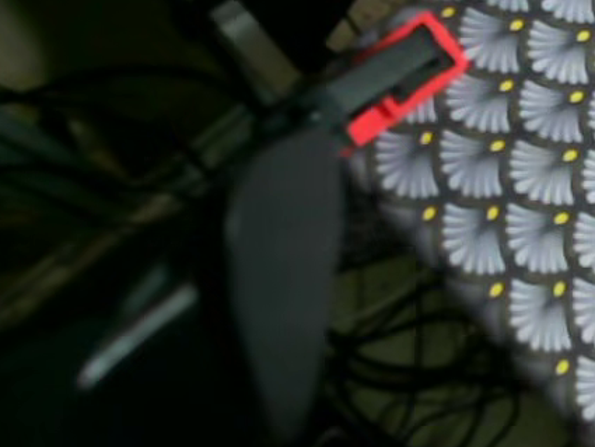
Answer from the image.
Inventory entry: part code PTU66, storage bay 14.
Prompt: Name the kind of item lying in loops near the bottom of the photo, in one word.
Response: Cables

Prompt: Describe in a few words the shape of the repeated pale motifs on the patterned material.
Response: Fan-like, with spreading petals

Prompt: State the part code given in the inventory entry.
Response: Part code PTU66

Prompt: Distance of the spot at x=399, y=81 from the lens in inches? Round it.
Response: Looks like 12 inches.

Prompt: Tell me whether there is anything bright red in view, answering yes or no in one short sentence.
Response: Yes, there is something bright red in view.

